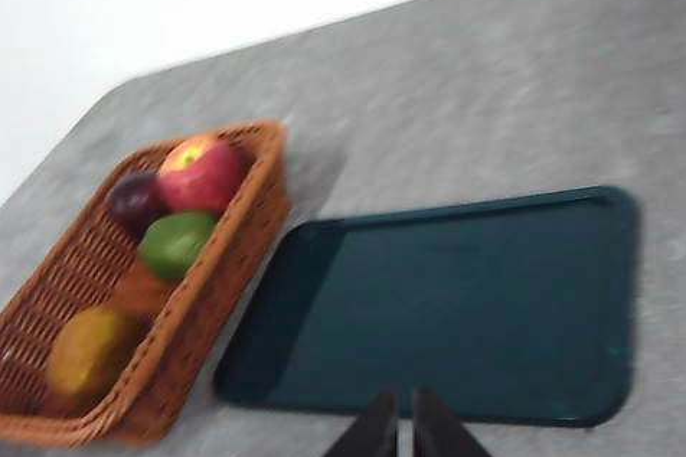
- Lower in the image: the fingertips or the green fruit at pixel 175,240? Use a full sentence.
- The fingertips are lower in the image.
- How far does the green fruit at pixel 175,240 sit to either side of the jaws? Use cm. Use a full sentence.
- Lining my fingers up with the green fruit at pixel 175,240 takes a sideways move of 17cm left.
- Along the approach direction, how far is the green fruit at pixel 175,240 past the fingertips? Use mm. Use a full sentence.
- Measured along the approach axis, the fingertips are short of the green fruit at pixel 175,240 by 341mm.
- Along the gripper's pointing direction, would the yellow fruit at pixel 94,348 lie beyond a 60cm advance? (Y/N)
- N.
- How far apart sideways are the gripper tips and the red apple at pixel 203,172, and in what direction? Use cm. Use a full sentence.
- The lateral move that lines the hand up with the red apple at pixel 203,172 is 15cm left.
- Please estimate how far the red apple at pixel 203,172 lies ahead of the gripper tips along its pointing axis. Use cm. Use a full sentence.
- The forward distance from the fingertips along the gripper's pointing direction to the red apple at pixel 203,172 is 38cm.
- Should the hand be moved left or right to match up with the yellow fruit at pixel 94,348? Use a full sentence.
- Relative to the gripper, the yellow fruit at pixel 94,348 is on the left.
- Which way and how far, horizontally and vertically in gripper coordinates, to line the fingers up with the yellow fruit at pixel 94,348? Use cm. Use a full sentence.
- The in-plane displacement from the gripper axis to the yellow fruit at pixel 94,348 amounts to 21cm left and 15cm down.
